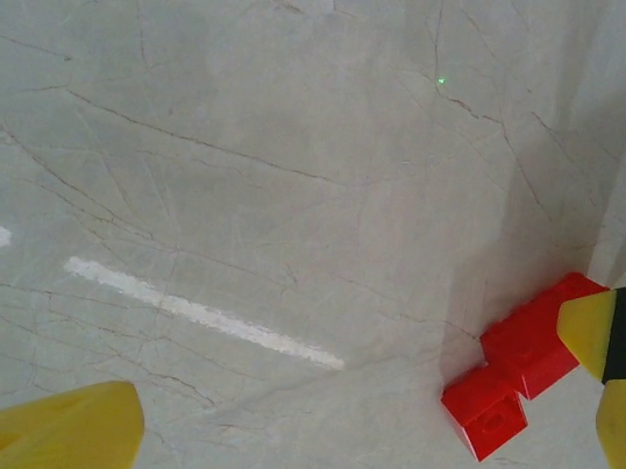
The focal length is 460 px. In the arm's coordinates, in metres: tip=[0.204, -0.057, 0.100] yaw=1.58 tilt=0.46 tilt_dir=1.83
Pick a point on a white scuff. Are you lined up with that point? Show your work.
White scuff: at (125, 283)
Spot straight below the gripper: (265, 257)
Error right in the picture ~ -0.047 m
Error up in the picture ~ -0.002 m
Picture right, in the arm's axes = (cos(yaw), sin(yaw)) = (cos(1.58), sin(1.58)) = (-0.009, 1.000)
Picture up, in the arm's axes = (-sin(yaw), cos(yaw)) = (-1.000, -0.009)
Move = error right * picture right + error up * picture up = -0.047 * (-0.009, 1.000) + (-0.002) * (-1.000, -0.009) = (0.002, -0.047) m
Goal = tip + move = (0.204, -0.057) + (0.002, -0.047) = (0.206, -0.104) m
Length of the move = sqrt(0.002**2 + (-0.047)**2) = 0.047 m
Lined up (within 0.02 m)? 0.047 >= 0.02, so no
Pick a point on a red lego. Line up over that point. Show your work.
Red lego: at (482, 402)
Spot straight below the gripper: (265, 257)
Error right in the picture ~ 0.089 m
Error up in the picture ~ -0.082 m
Picture right, in the arm's axes = (cos(yaw), sin(yaw)) = (cos(1.58), sin(1.58)) = (-0.009, 1.000)
Picture up, in the arm's axes = (-sin(yaw), cos(yaw)) = (-1.000, -0.009)
Move = error right * picture right + error up * picture up = 0.089 * (-0.009, 1.000) + (-0.082) * (-1.000, -0.009) = (0.081, 0.090) m
Goal = tip + move = (0.204, -0.057) + (0.081, 0.090) = (0.285, 0.033) m
Length of the move = sqrt(0.081**2 + 0.090**2) = 0.121 m
Lined up to begin with (within 0.02 m)? 0.121 >= 0.02, so no
